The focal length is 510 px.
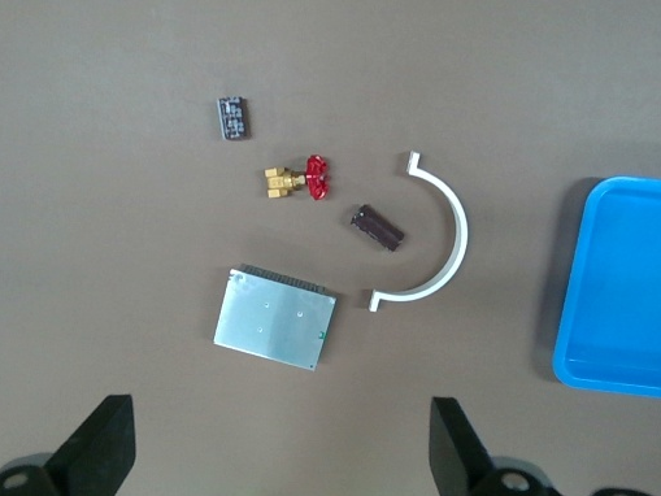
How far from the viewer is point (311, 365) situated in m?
0.622

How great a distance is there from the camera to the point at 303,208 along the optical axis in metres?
0.619

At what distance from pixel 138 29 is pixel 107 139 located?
136 mm

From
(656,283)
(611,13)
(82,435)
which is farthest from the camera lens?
(656,283)

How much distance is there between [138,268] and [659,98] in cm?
66.1

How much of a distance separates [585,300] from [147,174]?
565mm

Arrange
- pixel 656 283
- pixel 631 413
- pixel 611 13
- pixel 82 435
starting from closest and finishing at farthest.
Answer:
pixel 82 435 → pixel 611 13 → pixel 656 283 → pixel 631 413

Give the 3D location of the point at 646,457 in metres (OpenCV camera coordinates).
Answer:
(0.419, 0.279, 0.686)

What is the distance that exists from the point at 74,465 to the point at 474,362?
0.605m

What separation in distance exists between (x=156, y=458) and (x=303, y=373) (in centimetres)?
24.3

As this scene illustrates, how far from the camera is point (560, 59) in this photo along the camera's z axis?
1.905 feet

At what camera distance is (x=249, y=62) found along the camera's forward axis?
22.92 inches

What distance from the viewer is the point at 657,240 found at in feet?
2.038

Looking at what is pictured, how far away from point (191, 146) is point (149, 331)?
0.814ft

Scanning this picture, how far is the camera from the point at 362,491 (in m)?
0.700

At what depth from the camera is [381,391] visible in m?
0.669

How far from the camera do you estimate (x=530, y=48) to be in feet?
1.897

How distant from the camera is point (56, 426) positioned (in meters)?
0.682

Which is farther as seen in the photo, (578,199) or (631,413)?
(631,413)

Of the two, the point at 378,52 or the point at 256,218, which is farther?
the point at 256,218

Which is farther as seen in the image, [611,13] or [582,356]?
[582,356]

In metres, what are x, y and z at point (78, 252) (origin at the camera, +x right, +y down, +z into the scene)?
(-0.323, 0.006, 0.631)

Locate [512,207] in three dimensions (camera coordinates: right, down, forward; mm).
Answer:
(220, -50, 617)
